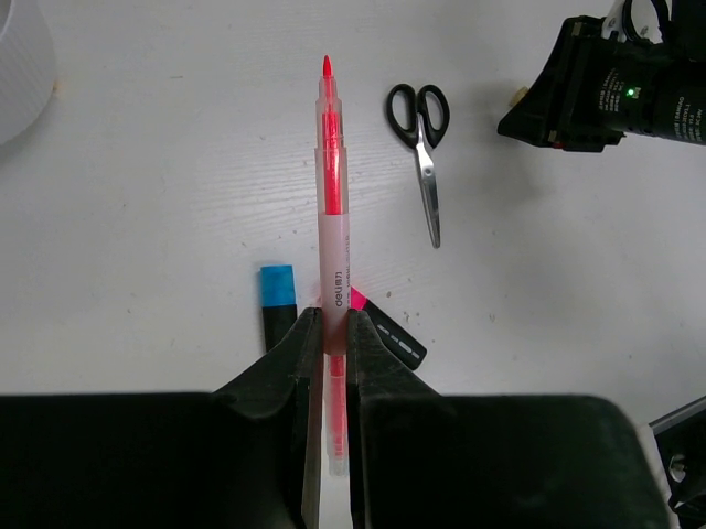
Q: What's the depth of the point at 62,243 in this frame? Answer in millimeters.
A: The depth is 308 millimeters.
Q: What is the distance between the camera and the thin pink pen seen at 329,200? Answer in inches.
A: That's 5.3 inches.
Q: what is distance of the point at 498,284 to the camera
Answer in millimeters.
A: Looks like 419 millimeters.
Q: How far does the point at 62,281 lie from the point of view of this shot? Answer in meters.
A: That's 0.306 meters.
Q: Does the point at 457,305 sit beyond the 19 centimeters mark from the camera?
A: Yes.
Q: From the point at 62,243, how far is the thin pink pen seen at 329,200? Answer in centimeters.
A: That's roughly 26.8 centimeters.
